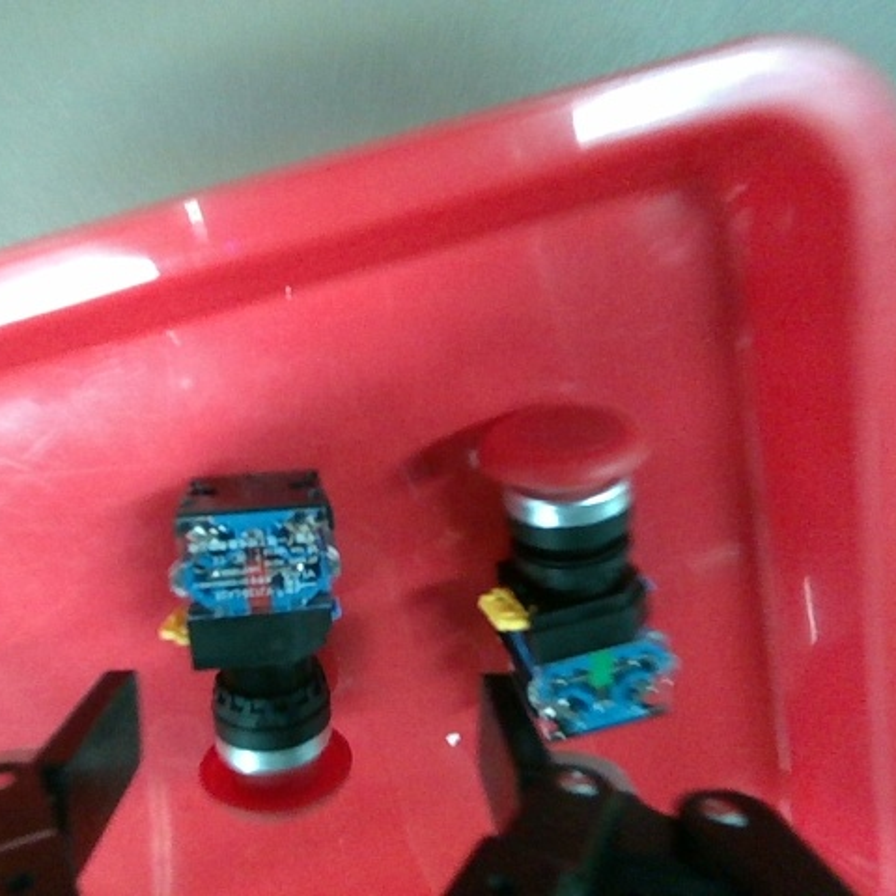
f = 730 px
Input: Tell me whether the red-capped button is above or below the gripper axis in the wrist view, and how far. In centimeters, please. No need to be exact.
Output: up: 6 centimeters
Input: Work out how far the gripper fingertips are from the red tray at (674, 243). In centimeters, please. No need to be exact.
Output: 14 centimeters
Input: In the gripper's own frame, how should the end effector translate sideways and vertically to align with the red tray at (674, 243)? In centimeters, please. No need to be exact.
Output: right: 9 centimeters, up: 11 centimeters
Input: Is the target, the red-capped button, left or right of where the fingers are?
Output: right
